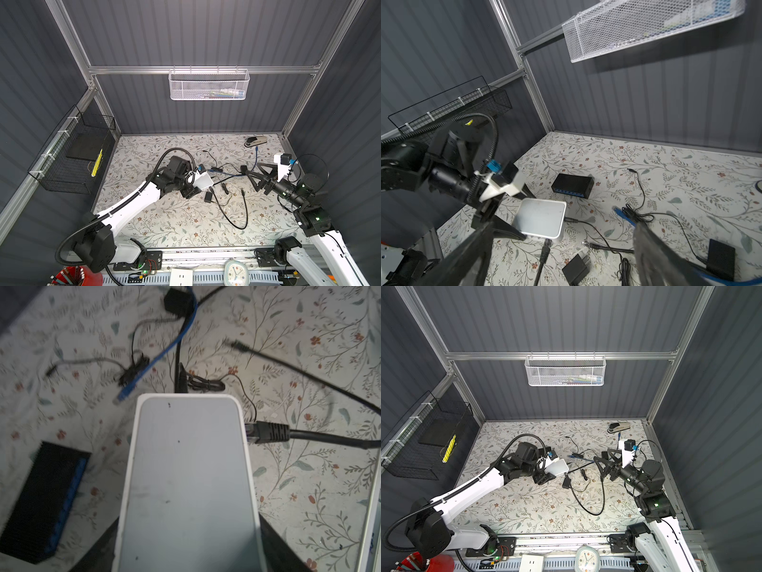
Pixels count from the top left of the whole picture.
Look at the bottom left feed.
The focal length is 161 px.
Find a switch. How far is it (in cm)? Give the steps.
Position in the image: (190, 484)
Edges: (124, 482), (253, 482)
Size in the image = 253 - 124 = 129 px
Physical size ~ 7.1 cm
Depth = focal length * physical size / size in the image = 161 * 7.1 / 129 = 8.9 cm
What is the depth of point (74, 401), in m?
0.29
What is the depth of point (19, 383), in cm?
30.1
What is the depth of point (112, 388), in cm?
29.0
